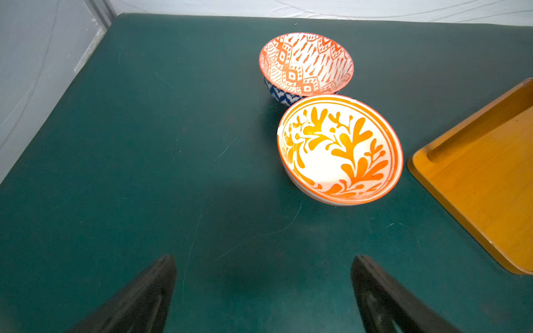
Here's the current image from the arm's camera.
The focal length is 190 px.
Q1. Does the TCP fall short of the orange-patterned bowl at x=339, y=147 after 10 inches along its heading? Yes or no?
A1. No

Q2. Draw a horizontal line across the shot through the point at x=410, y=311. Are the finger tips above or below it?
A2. Above

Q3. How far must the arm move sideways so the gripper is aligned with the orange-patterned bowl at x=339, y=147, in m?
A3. Right 0.089 metres

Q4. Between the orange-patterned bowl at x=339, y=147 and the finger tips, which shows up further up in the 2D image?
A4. The orange-patterned bowl at x=339, y=147

